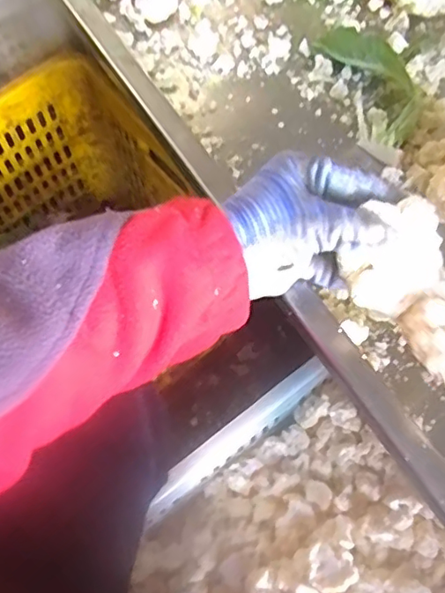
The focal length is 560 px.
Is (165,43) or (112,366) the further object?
(165,43)

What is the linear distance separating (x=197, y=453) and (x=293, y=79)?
34.8cm

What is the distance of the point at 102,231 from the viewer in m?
0.289

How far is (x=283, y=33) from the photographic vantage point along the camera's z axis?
0.563 m

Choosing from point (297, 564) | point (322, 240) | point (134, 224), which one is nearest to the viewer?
point (134, 224)

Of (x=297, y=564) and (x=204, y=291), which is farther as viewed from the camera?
(x=297, y=564)

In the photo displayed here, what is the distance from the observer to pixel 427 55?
1.803 feet

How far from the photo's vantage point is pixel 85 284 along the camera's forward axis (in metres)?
0.289

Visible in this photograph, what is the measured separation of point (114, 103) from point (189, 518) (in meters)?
0.479

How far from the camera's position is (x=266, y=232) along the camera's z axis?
0.317 meters

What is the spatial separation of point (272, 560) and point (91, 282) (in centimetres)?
36.1

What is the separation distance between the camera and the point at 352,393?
1.220ft

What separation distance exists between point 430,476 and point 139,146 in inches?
21.17

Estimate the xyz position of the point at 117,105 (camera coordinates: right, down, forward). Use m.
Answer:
(-0.120, -0.212, 0.691)

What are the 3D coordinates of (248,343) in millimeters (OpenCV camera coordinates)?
(39, 73, 831)

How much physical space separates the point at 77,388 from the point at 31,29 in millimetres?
713

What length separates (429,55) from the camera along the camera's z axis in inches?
21.62

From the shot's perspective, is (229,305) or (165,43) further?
(165,43)

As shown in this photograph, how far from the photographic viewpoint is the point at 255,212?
0.321 m

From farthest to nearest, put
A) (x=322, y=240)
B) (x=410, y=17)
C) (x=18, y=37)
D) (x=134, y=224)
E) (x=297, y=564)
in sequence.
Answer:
(x=18, y=37) > (x=410, y=17) > (x=297, y=564) > (x=322, y=240) > (x=134, y=224)

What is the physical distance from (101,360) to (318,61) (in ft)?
1.239

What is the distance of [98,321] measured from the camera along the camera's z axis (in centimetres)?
29.1

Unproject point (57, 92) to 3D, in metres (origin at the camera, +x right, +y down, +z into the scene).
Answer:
(-0.199, -0.239, 0.732)
